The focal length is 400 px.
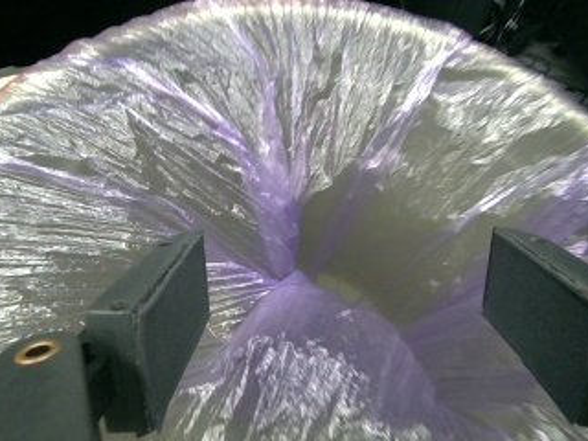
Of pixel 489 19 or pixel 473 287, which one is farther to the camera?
pixel 489 19

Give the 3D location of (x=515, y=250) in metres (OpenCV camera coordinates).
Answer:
(0.048, 0.007, 0.084)

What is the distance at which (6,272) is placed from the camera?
0.10 metres

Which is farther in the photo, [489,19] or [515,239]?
[489,19]

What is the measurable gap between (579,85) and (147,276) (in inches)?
78.69

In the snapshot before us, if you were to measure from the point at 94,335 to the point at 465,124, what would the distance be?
0.480 ft

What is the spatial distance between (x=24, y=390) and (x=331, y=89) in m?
0.14

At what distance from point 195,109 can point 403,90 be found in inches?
3.28

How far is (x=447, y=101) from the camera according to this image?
158 mm

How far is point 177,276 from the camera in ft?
0.26

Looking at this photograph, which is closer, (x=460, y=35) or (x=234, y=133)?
(x=234, y=133)

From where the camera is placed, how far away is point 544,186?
0.14m

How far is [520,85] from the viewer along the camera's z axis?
15.1 centimetres

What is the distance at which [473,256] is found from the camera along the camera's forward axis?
16.0cm

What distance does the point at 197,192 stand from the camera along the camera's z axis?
0.13 m

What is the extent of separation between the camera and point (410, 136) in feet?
0.53

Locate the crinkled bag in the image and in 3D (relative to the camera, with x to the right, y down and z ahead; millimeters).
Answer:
(291,184), at (-1, -14, 161)

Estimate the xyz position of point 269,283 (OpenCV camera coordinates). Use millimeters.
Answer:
(-9, 23, 143)
